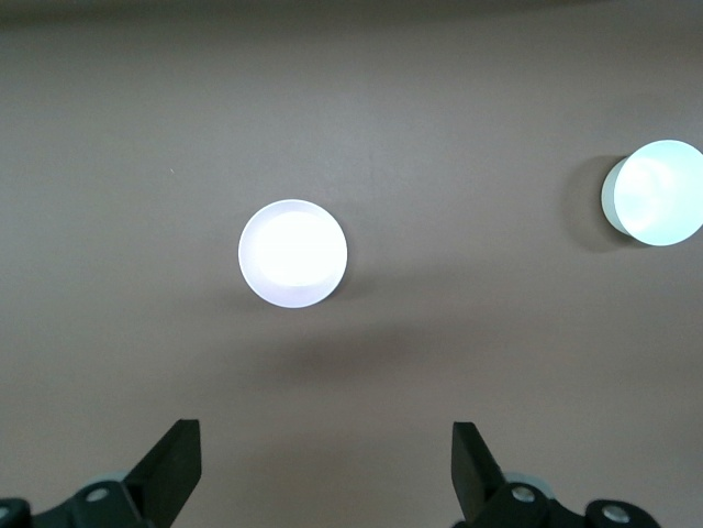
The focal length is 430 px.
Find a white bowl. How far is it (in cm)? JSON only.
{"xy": [293, 254], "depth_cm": 51.4}
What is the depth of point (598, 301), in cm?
53.5
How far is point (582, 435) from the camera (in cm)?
55.2
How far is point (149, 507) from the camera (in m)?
0.11
